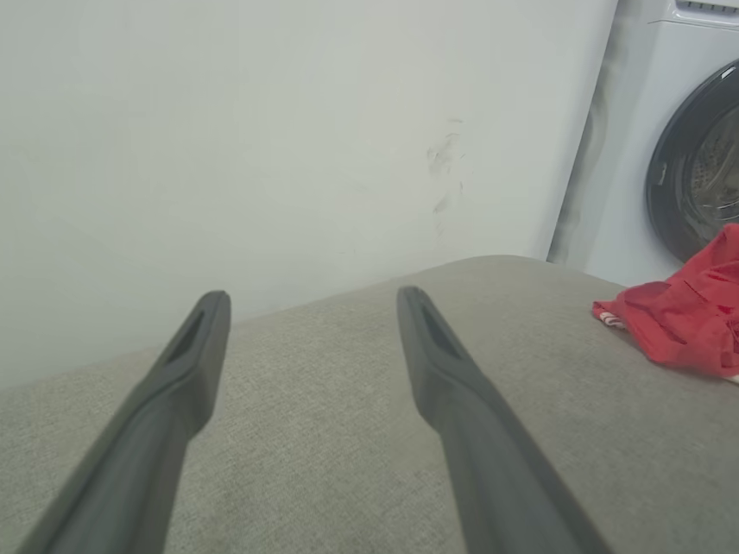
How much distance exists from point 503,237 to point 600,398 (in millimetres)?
715

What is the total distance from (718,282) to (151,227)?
1.765 ft

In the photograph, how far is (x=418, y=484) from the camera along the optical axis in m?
0.21

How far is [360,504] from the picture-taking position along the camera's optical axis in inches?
7.65

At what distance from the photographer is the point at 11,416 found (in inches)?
9.06

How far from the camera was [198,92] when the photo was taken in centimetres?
42.9

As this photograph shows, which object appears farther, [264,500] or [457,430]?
[264,500]

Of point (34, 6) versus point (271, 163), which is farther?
point (271, 163)

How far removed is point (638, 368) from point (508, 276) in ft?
0.62

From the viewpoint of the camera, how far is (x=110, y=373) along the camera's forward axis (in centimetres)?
28.3

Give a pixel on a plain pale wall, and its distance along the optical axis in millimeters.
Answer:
[128,145], 398 millimeters

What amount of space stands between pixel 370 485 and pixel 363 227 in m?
0.49

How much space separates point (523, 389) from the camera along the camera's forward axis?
0.29 meters

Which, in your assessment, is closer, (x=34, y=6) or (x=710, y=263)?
(x=34, y=6)

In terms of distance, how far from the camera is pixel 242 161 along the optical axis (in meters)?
0.49

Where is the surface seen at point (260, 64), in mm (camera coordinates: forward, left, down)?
(467, 123, -241)

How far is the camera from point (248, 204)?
0.51 metres

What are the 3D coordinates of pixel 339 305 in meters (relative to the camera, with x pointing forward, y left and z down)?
(0.400, 0.028, 0.026)
